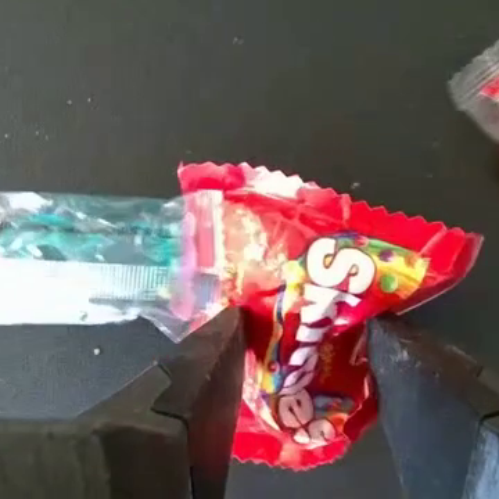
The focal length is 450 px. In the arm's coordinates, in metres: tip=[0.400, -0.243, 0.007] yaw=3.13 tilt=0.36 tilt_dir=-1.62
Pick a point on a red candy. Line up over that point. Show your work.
Red candy: pixel (315, 333)
Where the gripper would land: (310, 331)
Offset right in the picture ≈ 0.000 m
Offset up in the picture ≈ 0.001 m
Picture right, in the arm's axes = (cos(yaw), sin(yaw)) = (cos(3.13), sin(3.13)) = (-1.000, 0.012)
Picture up, in the arm's axes = (-sin(yaw), cos(yaw)) = (-0.012, -1.000)
Move = offset right × picture right + offset up × picture up = 0.000 × (-1.000, 0.012) + 0.001 × (-0.012, -1.000) = (0.000, -0.001) m
New position = tip + move = (0.400, -0.243) + (0.000, -0.001) = (0.400, -0.244) m
Length of the move = √(0.000² + (-0.001)²) = 0.001 m
Lined up before the move (within 0.02 m)? 0.001 < 0.02, so yes
